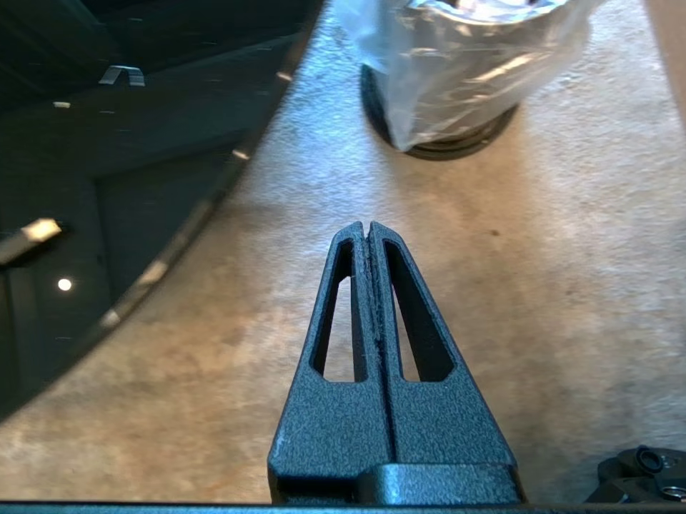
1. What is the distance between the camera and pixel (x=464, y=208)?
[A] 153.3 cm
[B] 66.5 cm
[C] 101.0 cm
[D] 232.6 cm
B
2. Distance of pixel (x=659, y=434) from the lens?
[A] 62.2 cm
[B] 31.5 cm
A
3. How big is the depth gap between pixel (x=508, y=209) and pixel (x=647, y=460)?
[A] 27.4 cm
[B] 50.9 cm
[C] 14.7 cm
C
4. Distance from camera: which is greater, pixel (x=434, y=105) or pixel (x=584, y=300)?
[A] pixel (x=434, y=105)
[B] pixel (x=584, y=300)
B
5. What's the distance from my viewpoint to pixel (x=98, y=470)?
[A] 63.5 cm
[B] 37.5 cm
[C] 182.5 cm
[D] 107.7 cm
A
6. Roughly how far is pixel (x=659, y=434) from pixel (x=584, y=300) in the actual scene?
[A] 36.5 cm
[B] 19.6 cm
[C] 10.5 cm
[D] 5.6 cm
B
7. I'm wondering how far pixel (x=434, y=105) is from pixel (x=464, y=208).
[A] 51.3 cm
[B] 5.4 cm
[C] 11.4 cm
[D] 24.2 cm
D
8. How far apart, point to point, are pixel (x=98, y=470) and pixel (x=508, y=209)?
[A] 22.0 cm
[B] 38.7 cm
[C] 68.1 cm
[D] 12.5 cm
C
